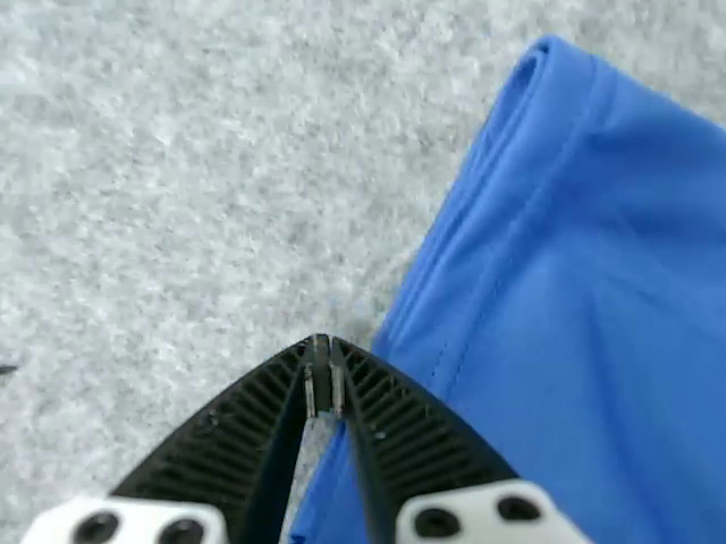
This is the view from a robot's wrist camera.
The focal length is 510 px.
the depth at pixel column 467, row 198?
Around 117 millimeters.
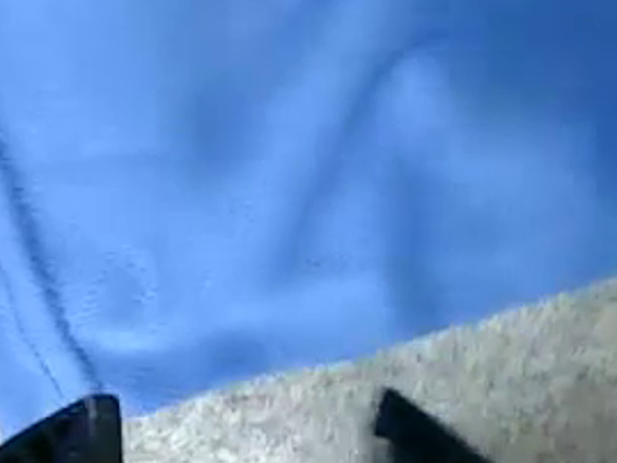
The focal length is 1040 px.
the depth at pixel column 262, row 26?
Around 158 millimeters.
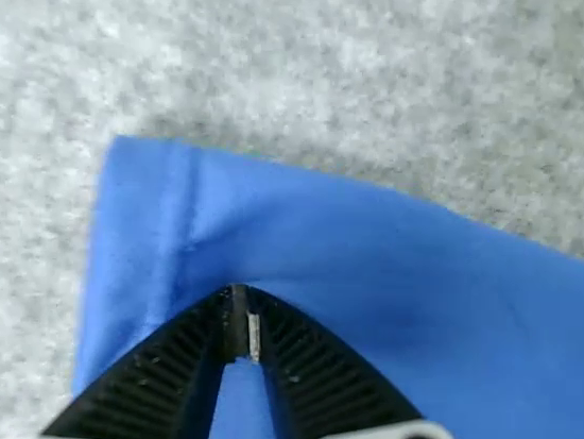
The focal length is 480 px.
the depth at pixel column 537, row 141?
Around 117 millimeters.
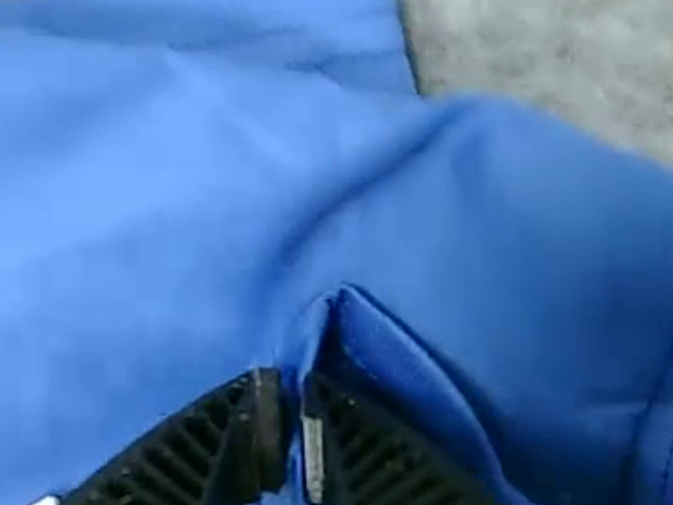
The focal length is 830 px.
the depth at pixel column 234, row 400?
Around 122 millimeters.
